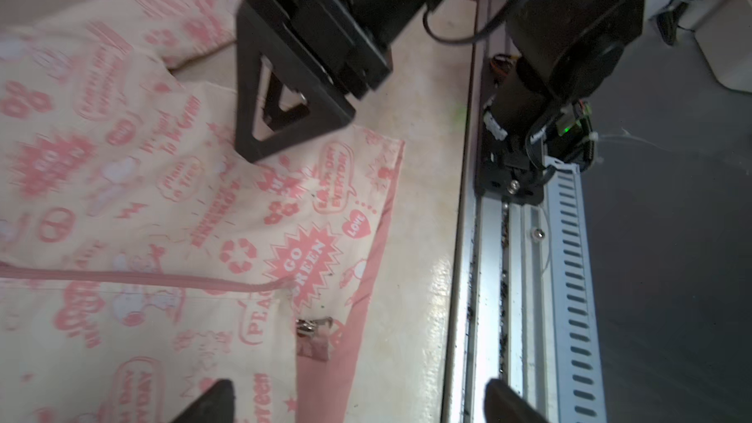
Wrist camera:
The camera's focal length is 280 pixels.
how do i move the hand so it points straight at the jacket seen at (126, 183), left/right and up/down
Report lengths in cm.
Left by 20.6 centimeters, then up by 1.4 centimeters.

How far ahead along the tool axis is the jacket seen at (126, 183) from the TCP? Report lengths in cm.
18.2 centimeters.

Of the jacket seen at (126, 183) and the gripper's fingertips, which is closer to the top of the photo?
The jacket seen at (126, 183).

